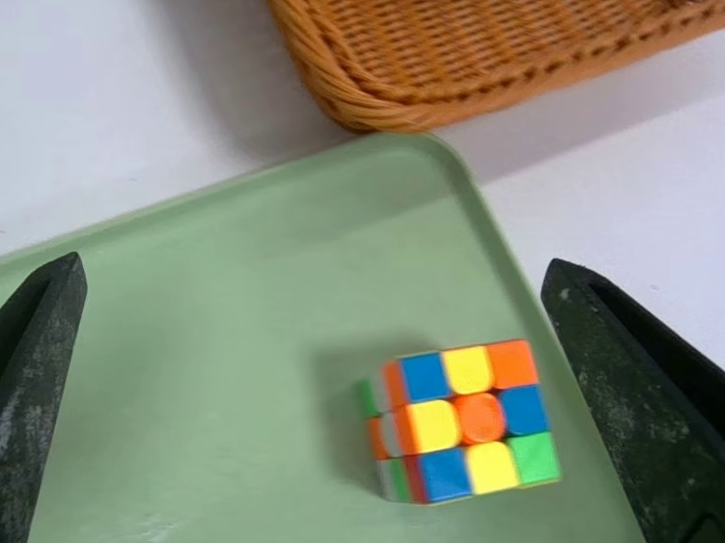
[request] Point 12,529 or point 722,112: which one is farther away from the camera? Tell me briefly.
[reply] Point 722,112, I'd say.
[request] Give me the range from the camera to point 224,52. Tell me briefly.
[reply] 33.6 cm or so.
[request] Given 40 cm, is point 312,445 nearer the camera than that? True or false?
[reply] true
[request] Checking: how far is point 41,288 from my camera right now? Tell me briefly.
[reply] It's 9.9 cm away.
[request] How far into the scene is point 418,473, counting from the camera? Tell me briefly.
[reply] Looks like 23.8 cm.
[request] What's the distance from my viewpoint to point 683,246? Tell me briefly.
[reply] Maybe 37.7 cm.
